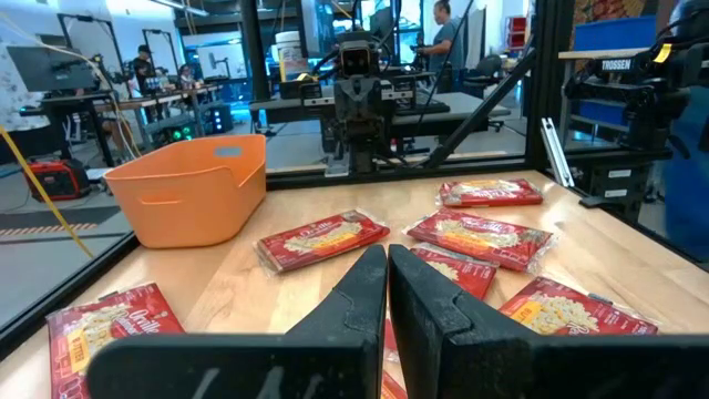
For the TCP to aim directly at the red popcorn bag located at column 131, row 314, the required in-plane correction is 24 centimetres left and 18 centimetres down.
The packet located at column 507, row 244 lies ahead of the gripper tips, along the gripper axis, by 30 centimetres.
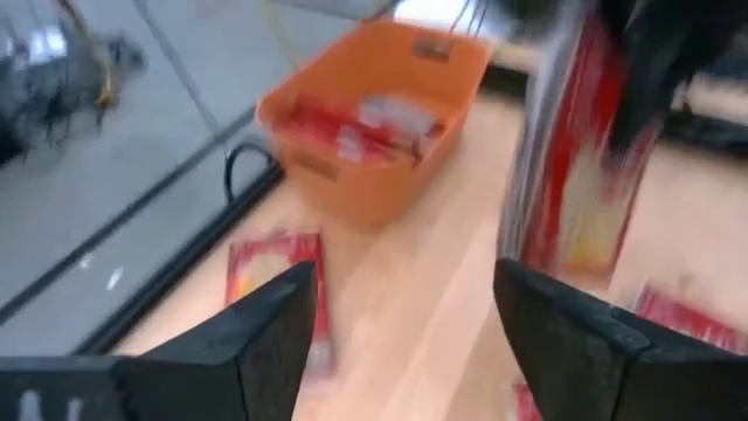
The red popcorn bag located at column 261, row 256 lies ahead of the gripper tips, along the gripper axis, by 27 centimetres.
